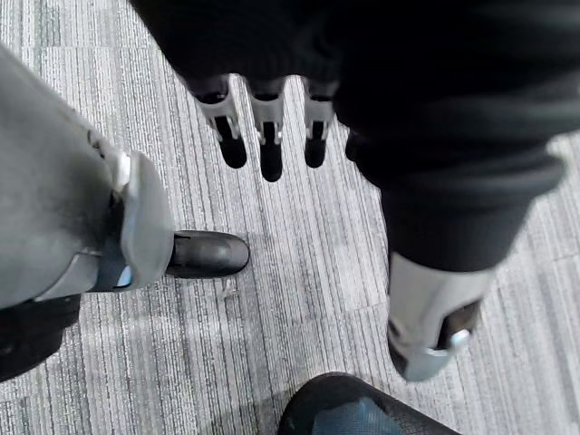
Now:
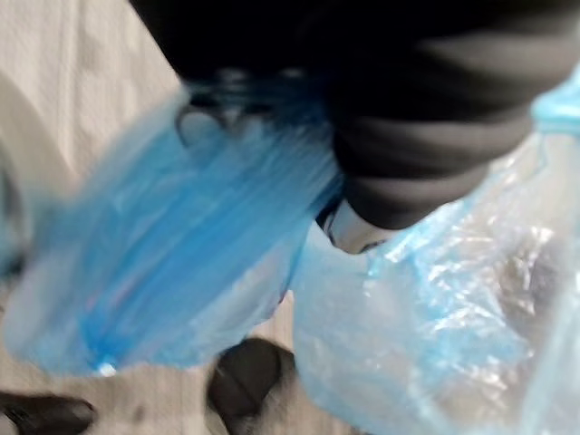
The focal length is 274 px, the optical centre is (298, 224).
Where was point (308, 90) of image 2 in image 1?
moved
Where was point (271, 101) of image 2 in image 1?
moved
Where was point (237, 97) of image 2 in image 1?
moved
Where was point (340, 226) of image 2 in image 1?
moved
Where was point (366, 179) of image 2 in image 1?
on the gripper
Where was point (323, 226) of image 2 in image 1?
on the gripper
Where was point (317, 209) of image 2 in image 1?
moved
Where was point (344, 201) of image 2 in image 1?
on the gripper
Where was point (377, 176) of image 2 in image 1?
on the gripper
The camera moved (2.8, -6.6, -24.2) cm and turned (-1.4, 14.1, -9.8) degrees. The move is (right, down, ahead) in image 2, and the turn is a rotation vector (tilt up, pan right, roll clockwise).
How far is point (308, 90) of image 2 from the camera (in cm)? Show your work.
Same point in image 1: it moved, so can't triangulate
Depth ~ 6.8 cm
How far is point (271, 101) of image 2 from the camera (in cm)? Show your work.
Same point in image 1: it moved, so can't triangulate
Depth ~ 7.4 cm
